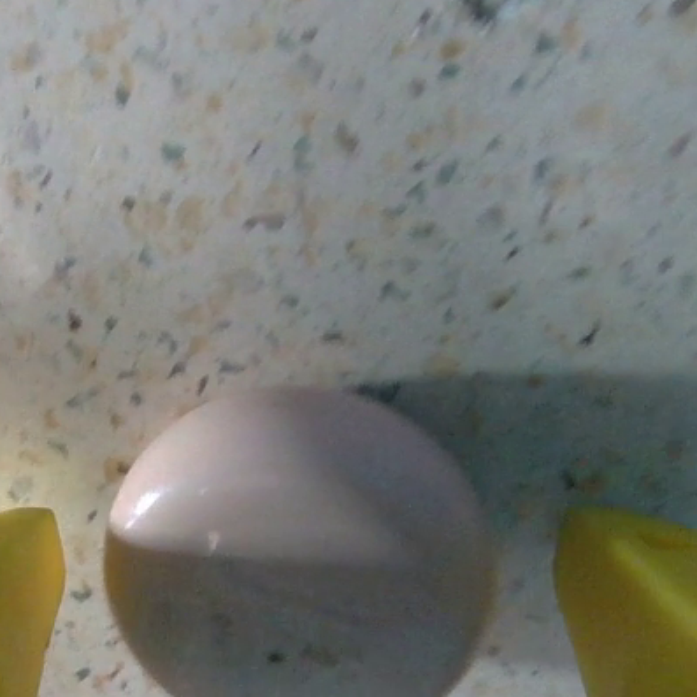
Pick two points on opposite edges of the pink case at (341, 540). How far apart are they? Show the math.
True size ≈ 4.7 cm
Edge pixels: (106, 540), (492, 540)
Size in pixels = 492 − 106 = 386 px
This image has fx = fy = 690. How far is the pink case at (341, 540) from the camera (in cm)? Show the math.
Depth = focal length × true size ÷ size in pixels = 690 × 4.7 ÷ 386 = 8.4 cm
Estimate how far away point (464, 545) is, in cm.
8.0
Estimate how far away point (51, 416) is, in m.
0.097
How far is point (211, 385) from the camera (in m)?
0.093
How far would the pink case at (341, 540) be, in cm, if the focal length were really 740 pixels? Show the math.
Depth = focal length × true size ÷ size in pixels = 740 × 4.7 ÷ 386 = 9.0 cm
